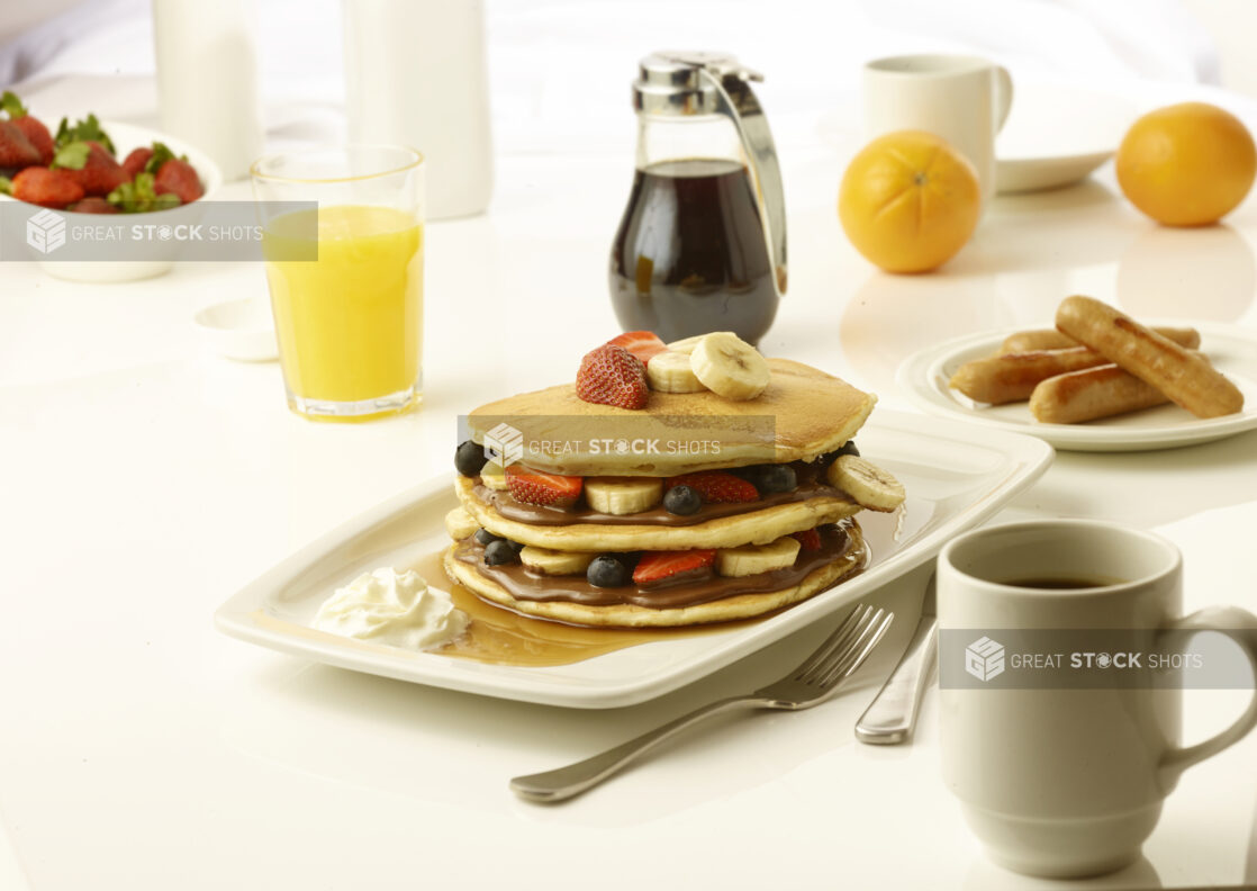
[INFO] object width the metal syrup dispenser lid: 5.9 centimetres
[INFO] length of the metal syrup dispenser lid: 12.7 centimetres
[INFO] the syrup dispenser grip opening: 7.5 centimetres
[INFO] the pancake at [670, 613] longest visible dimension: 15.2 centimetres
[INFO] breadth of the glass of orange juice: 7.3 centimetres
